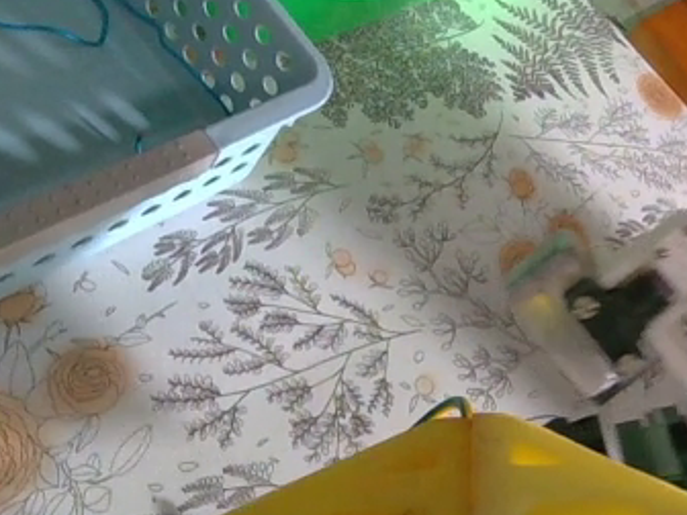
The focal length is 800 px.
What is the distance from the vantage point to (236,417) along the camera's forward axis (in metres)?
0.327

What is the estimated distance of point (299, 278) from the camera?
365 mm

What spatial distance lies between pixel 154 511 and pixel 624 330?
18.5 centimetres

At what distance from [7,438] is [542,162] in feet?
1.008

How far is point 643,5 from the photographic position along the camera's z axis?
23.38 inches

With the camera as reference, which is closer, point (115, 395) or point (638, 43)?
point (115, 395)

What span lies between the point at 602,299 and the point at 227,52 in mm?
215

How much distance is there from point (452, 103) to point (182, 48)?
0.528 ft

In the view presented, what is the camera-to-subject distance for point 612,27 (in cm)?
56.1

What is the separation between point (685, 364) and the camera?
0.197 meters

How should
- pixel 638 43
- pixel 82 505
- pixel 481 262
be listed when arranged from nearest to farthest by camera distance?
pixel 82 505, pixel 481 262, pixel 638 43

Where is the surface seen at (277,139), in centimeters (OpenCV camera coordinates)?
(-3.2, -5.8, 39.6)

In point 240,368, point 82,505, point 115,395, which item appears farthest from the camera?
point 240,368

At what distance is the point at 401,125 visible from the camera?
17.02 inches

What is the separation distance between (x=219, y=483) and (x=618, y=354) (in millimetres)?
172

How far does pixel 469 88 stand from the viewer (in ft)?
1.532

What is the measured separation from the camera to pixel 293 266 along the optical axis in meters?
0.367

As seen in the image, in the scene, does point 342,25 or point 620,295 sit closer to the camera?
point 620,295

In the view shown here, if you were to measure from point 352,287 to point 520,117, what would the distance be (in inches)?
6.82

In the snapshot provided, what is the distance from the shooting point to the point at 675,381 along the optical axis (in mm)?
199

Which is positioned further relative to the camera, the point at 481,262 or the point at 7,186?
the point at 481,262

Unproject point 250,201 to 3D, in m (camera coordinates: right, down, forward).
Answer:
(-0.042, -0.026, 0.373)

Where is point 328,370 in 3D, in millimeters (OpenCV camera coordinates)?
(-5, 47, 350)
